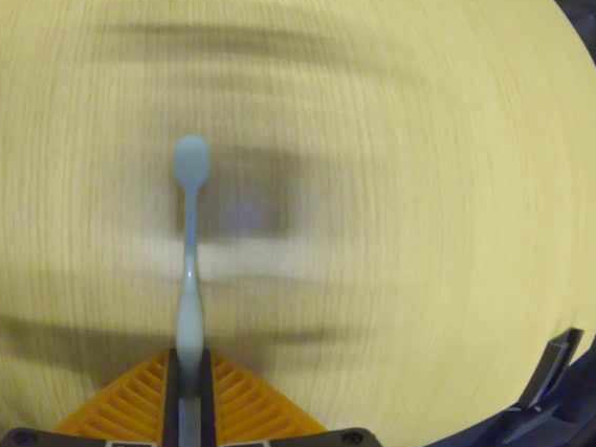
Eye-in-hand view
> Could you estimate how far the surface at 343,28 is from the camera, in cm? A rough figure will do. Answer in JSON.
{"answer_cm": 15}
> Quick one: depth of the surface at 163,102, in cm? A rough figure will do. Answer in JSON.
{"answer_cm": 13}
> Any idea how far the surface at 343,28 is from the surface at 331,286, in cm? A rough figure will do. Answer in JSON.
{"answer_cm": 15}
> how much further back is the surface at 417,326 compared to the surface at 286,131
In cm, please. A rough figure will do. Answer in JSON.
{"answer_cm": 2}
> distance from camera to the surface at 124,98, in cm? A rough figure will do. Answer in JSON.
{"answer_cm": 12}
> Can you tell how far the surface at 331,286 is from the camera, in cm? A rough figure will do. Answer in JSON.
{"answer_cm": 15}
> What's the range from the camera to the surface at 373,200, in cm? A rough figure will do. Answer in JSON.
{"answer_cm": 15}
